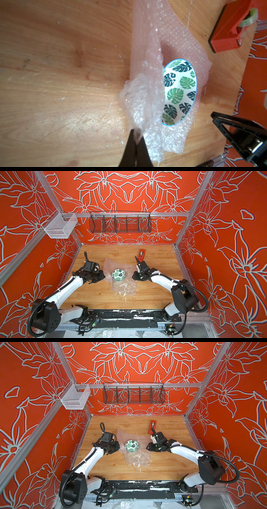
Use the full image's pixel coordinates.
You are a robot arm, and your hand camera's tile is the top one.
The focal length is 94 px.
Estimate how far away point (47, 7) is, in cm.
12.0
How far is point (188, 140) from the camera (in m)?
0.342
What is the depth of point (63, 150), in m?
0.151
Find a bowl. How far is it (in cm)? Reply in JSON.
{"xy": [181, 92], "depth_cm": 22.8}
